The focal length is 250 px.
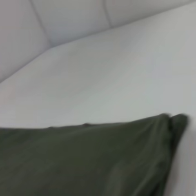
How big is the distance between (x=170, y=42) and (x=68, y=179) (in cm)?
47.0

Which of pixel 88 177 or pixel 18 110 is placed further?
pixel 18 110

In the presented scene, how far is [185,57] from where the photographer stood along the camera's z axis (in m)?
0.527

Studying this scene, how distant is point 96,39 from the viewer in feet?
3.446

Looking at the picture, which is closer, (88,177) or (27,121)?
(88,177)

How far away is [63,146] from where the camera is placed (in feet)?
1.324

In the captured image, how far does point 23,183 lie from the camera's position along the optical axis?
0.359 m

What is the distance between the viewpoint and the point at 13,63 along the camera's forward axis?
1141 mm

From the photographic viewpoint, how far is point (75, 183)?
31.3 centimetres

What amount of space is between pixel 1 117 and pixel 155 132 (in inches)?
18.37

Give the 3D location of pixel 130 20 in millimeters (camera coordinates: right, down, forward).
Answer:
(135, -327, 1051)

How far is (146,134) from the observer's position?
34.0 centimetres

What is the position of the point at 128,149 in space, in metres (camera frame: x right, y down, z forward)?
(0.041, 0.068, 0.328)

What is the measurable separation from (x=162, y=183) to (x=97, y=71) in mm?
463

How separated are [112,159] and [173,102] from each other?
140 mm

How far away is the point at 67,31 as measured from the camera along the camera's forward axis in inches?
48.29

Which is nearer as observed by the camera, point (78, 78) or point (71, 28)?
point (78, 78)

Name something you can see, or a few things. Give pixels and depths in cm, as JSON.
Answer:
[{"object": "table", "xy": [135, 69], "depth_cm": 58.4}, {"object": "shirt", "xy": [77, 159], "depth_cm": 35.5}]
